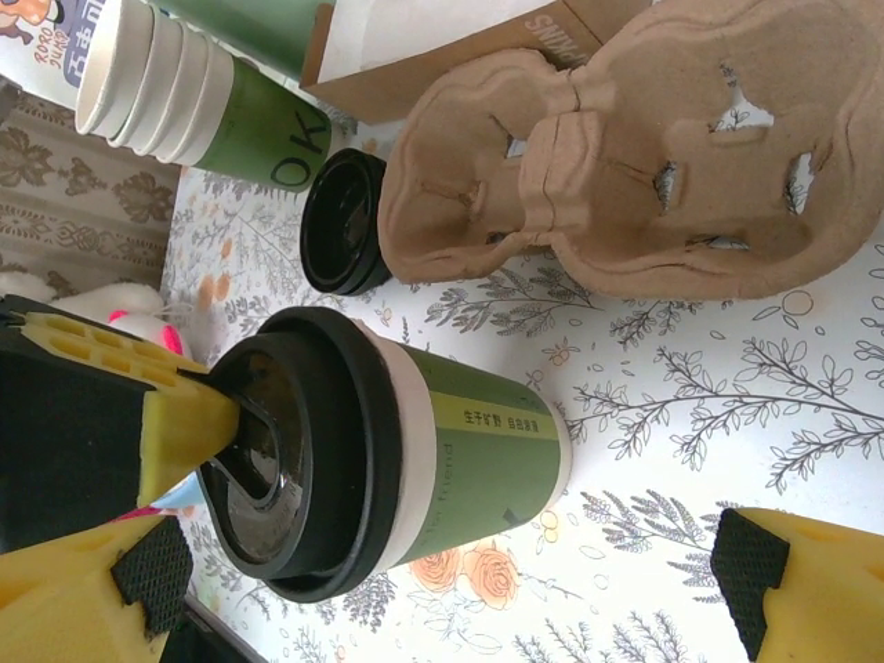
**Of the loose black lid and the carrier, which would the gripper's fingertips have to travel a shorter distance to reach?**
The carrier.

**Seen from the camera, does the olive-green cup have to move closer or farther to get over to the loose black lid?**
Farther.

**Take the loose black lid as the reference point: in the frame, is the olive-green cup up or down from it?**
Down.

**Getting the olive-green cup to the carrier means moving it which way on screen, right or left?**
Right.

